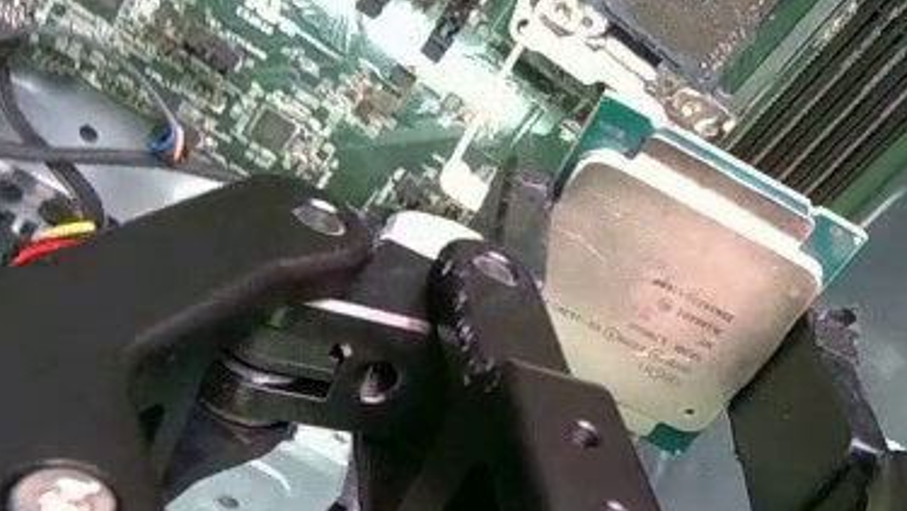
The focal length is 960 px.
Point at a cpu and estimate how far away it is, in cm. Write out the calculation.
Pixel: (678, 308)
Edges: (549, 216), (775, 348)
Apparent size = sqrt((775 - 549)^2 + (348 - 216)^2) = 262 px
Physical size: about 4.2 cm
Distance from the camera = focal length * physical size / apparent size = 960 * 4.2 / 262 = 15.4 cm
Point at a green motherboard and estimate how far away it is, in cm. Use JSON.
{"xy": [260, 32], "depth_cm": 28.0}
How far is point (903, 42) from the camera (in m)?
0.275
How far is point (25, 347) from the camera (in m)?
0.070
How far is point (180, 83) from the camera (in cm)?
28.9
